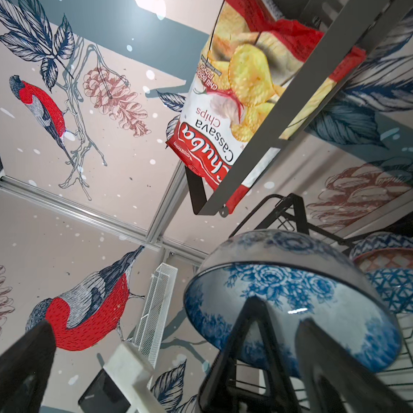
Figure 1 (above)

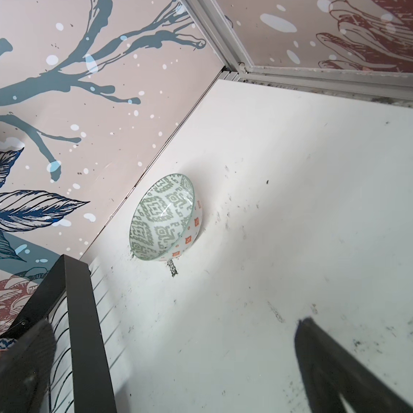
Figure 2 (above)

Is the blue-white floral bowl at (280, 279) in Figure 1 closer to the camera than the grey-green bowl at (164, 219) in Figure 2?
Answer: Yes
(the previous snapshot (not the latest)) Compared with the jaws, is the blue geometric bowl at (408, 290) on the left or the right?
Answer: Right
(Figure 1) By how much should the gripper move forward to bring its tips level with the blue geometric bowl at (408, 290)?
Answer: 7.3 inches
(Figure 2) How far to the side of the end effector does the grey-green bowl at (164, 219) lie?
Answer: 0.5 inches left
